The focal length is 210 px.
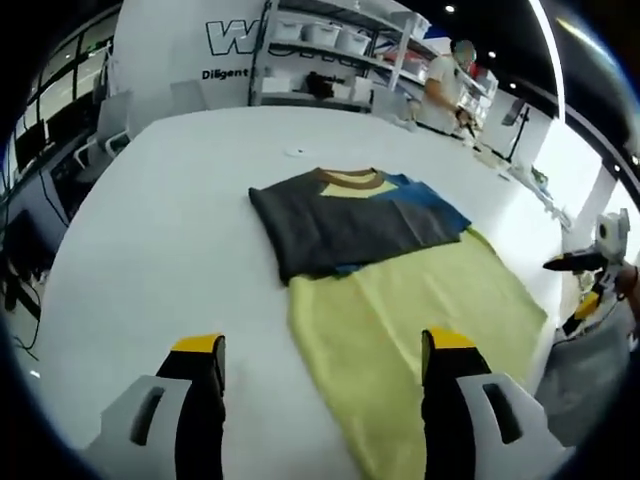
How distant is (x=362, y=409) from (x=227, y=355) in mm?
110

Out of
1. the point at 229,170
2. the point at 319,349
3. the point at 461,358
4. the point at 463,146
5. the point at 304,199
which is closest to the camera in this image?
the point at 461,358

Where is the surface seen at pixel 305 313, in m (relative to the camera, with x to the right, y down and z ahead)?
(-0.016, 0.062, 0.172)

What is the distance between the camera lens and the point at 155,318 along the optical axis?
0.133 metres

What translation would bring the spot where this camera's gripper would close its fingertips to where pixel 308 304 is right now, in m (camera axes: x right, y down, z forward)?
(-0.012, 0.006, 0.055)

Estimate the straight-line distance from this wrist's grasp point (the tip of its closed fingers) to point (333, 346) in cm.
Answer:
4.7

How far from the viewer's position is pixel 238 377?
12.2cm

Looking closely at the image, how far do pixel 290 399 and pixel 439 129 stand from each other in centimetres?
169.8

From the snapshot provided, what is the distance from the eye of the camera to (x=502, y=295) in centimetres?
22.4

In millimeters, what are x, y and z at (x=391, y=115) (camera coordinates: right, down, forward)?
(374, -698, 1006)

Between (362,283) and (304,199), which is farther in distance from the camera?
(304,199)

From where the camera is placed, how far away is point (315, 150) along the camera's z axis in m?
0.441

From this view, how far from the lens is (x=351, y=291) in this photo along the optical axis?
0.196 metres

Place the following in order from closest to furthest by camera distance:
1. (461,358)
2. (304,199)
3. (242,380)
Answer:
(461,358), (242,380), (304,199)

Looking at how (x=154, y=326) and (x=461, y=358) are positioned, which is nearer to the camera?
(x=461, y=358)

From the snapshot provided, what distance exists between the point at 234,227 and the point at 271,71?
2.161 meters

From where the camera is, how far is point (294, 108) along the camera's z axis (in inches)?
32.04

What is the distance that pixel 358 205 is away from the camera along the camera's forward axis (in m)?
0.298

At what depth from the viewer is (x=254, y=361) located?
0.135m

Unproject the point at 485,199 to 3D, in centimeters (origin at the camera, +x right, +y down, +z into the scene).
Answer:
(47.5, -11.9, 48.9)

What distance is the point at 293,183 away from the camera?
31.3cm

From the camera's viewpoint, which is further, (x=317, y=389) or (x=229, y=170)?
(x=229, y=170)

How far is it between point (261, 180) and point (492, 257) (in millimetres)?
410

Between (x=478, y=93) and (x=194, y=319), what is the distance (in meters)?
5.184

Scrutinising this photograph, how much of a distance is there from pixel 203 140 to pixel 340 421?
56.8cm

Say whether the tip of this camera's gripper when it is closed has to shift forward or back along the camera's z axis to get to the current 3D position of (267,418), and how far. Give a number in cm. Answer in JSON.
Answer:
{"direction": "back", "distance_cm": 2.0}

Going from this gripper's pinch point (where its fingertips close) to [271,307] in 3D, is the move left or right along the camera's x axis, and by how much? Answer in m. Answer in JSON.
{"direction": "left", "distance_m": 0.043}
